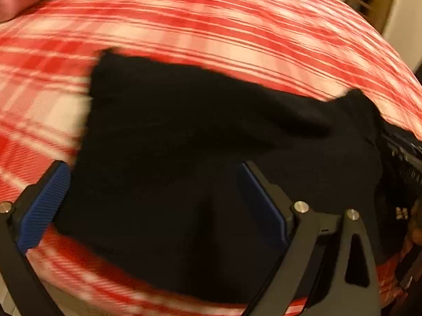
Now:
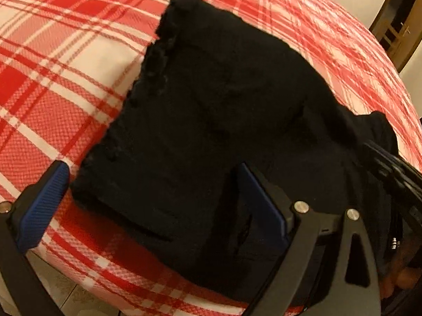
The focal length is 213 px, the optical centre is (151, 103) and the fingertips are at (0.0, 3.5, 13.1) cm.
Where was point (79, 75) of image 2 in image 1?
[53, 130]
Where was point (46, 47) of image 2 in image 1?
[23, 109]
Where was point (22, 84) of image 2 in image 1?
[9, 145]
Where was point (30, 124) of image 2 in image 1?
[22, 176]
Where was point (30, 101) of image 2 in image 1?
[18, 158]
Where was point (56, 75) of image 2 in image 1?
[35, 133]
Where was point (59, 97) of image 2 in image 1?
[40, 151]
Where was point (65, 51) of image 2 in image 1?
[38, 111]
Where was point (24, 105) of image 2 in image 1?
[14, 161]
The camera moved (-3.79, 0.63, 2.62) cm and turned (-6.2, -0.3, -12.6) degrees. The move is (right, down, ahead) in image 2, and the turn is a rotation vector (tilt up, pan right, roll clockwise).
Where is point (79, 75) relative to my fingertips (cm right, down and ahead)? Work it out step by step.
Match in image 1: (53, 130)
Lens distortion: too large to triangulate
Depth by eye ≈ 15.9 cm
Right of the camera ≈ -5.6 cm
Down from the camera ≈ -2.2 cm
From the fingertips = (right, down, depth) - fingertips = (-5.6, -2.2, 15.9) - (0.0, 3.5, 13.1) = (-5.6, -5.7, 2.8) cm
If I closed now, would that point be between the fingertips? no
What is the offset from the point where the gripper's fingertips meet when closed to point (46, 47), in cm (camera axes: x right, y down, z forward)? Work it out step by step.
Match in image 1: (23, 109)
Lens distortion: too large to triangulate
Depth by eye ≈ 17.2 cm
Right of the camera ≈ -9.6 cm
Down from the camera ≈ -5.1 cm
From the fingertips = (right, down, depth) - fingertips = (-9.6, -5.1, 17.2) - (0.0, 3.5, 13.1) = (-9.6, -8.6, 4.1) cm
If I closed now, would that point be between the fingertips? no
